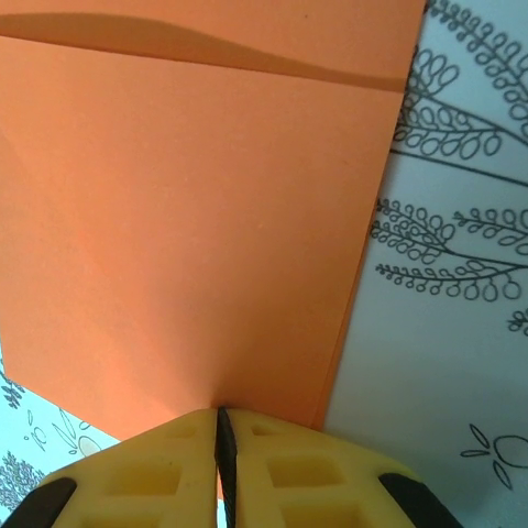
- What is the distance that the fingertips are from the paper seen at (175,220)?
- 0.046 m.
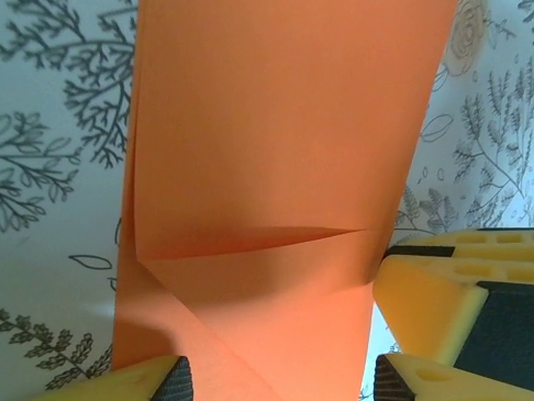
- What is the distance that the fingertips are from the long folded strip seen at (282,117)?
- 0.056 m.
